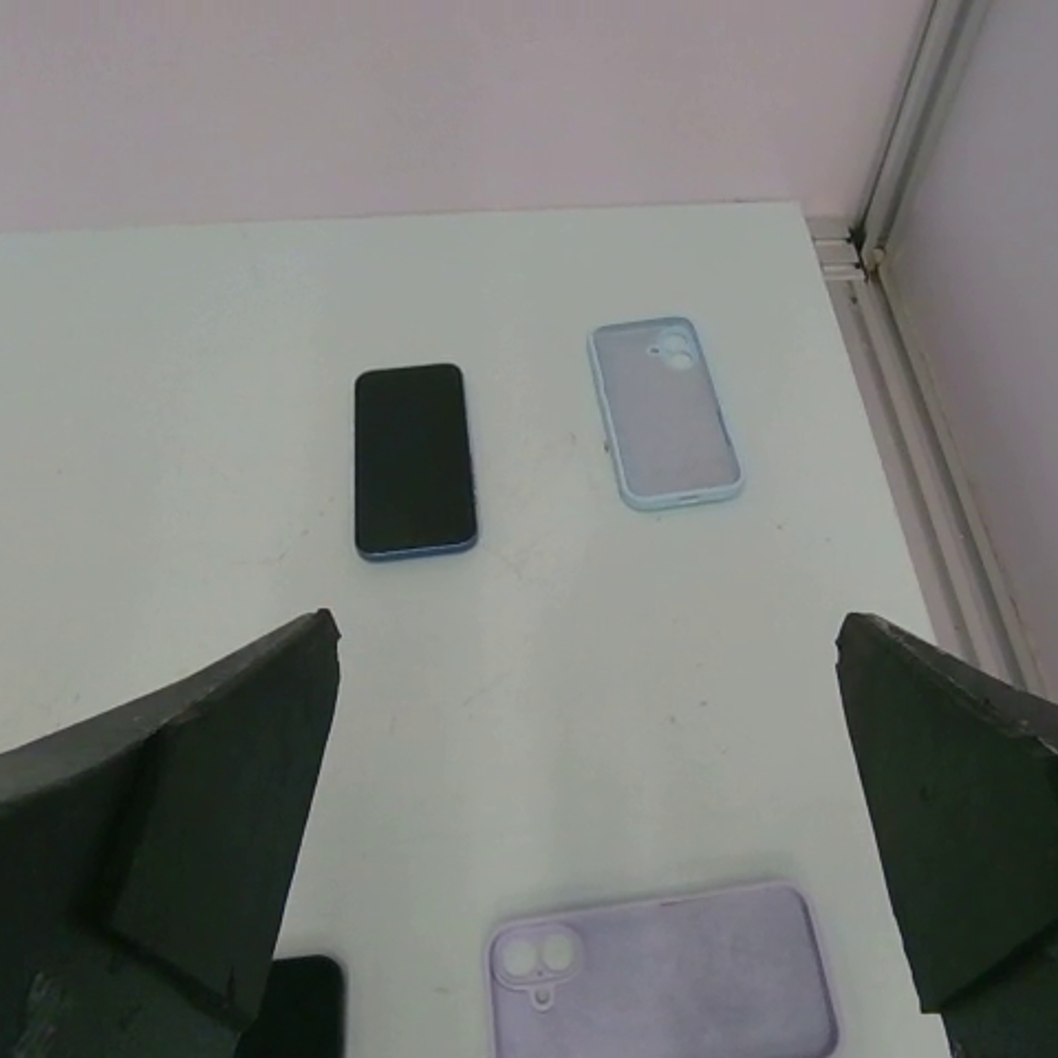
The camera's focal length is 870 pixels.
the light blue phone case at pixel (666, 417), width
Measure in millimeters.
74 mm
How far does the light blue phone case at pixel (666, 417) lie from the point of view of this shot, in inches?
21.8 in
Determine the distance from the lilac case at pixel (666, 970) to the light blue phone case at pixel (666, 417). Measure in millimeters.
320 mm
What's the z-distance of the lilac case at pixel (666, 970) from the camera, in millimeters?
377 mm
